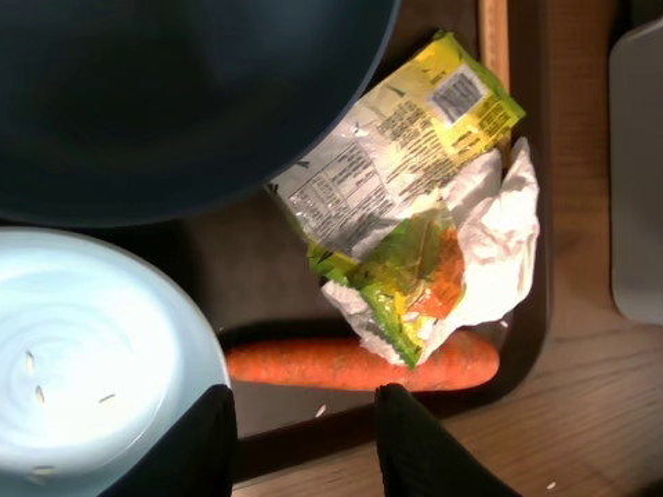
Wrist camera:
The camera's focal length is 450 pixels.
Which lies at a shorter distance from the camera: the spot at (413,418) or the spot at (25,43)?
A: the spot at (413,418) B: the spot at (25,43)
A: the spot at (413,418)
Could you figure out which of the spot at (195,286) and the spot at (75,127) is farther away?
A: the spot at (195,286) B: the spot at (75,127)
A: the spot at (195,286)
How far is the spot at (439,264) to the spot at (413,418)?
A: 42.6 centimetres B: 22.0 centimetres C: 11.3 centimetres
C: 11.3 centimetres
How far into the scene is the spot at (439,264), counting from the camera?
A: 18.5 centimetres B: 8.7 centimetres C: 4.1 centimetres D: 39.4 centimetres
A: 18.5 centimetres
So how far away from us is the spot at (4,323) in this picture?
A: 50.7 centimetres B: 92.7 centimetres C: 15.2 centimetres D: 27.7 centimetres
C: 15.2 centimetres
